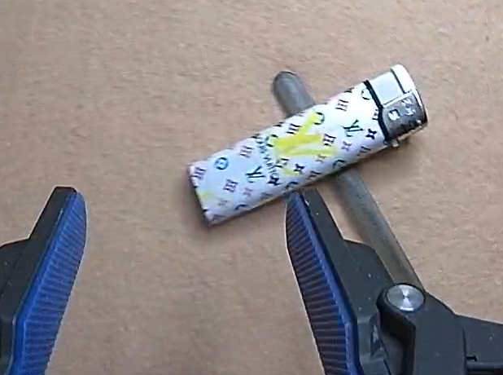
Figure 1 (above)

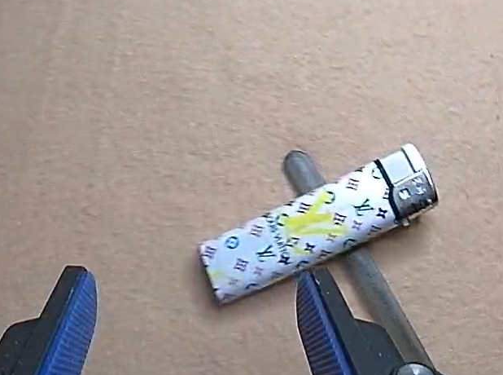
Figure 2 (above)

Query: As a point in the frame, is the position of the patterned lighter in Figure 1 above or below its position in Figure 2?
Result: above
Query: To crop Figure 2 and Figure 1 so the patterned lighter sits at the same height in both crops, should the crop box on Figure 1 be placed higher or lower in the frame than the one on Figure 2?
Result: higher
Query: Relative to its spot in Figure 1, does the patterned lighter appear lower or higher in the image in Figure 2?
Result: lower
